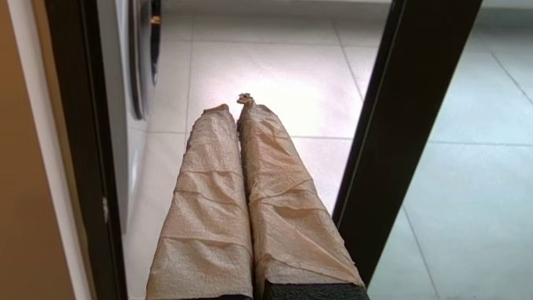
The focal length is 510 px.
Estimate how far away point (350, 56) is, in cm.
202.6
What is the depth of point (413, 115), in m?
0.606
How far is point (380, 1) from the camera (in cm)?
224.7
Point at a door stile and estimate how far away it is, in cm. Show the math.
Pixel: (418, 74)
Opposite edges: (379, 44), (453, 73)
Size in pixels = sqrt((453 - 379)^2 + (73 - 44)^2) = 79 px
Actual size ≈ 8.7 cm
Distance from the camera = focal length * actual size / size in pixels = 510 * 8.7 / 79 = 56.2 cm
